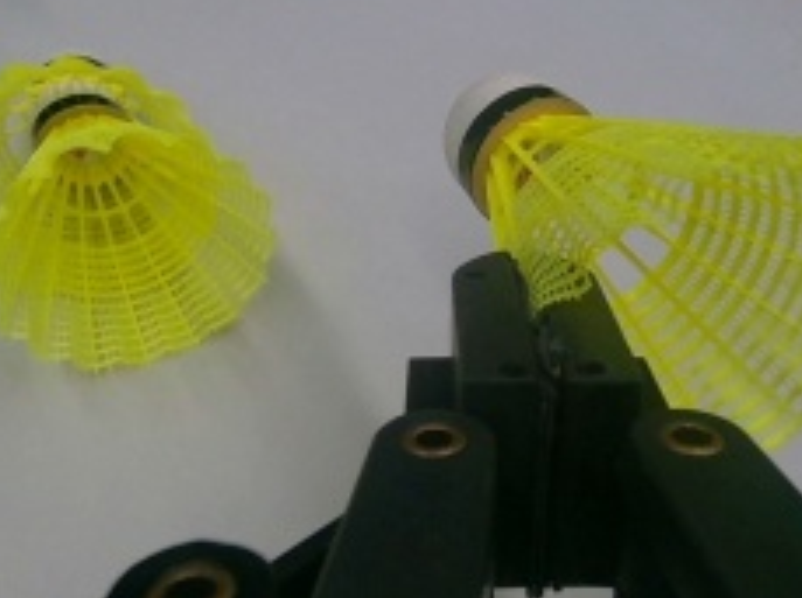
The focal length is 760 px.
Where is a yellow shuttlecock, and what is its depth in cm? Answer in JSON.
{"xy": [106, 222], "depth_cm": 20.9}
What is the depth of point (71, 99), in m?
0.203
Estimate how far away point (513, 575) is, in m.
0.079
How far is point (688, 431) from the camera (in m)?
0.072
